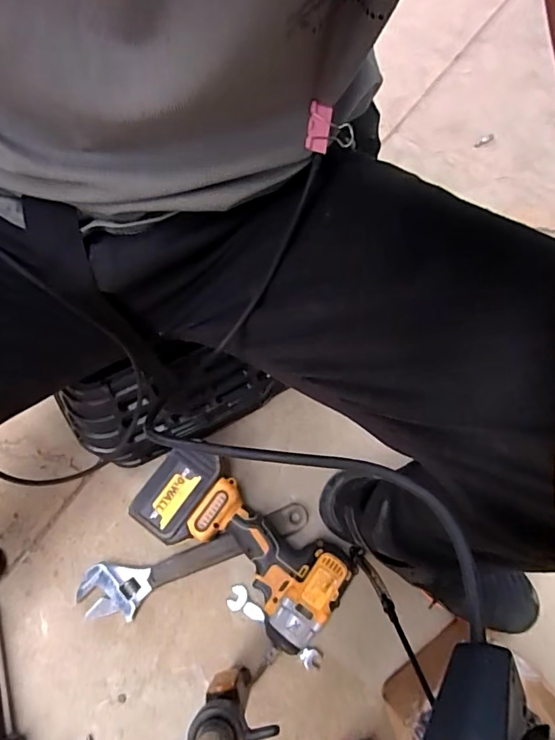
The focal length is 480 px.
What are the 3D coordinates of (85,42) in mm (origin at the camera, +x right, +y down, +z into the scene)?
(-78, -133, 195)

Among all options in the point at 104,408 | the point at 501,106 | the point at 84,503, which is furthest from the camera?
the point at 501,106

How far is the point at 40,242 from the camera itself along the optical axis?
30.0 cm

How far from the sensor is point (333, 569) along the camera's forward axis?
0.548 metres

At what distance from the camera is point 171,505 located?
56.1cm

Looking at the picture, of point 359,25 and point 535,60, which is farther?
point 535,60

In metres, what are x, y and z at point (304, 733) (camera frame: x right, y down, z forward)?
(0.030, 0.412, 0.543)

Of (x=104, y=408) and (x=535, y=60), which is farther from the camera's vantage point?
(x=535, y=60)

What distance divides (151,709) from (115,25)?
0.642 meters

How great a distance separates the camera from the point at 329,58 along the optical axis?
0.757 feet

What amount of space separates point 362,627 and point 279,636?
117 millimetres

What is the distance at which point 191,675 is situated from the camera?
22.18 inches

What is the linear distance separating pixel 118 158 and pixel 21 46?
7.9cm

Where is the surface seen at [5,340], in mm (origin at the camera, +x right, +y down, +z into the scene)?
(-204, -22, 359)

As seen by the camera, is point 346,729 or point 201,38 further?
point 346,729

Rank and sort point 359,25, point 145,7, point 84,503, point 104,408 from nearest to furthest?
point 145,7 → point 359,25 → point 104,408 → point 84,503

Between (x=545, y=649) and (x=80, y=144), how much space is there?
68.5 centimetres

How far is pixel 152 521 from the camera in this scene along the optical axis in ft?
1.816

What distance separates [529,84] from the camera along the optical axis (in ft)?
3.019

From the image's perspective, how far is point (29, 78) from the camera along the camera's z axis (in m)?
0.202

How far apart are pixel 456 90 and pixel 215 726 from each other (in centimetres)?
108.9

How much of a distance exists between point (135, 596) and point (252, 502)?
0.179 meters

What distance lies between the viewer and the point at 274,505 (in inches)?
24.80
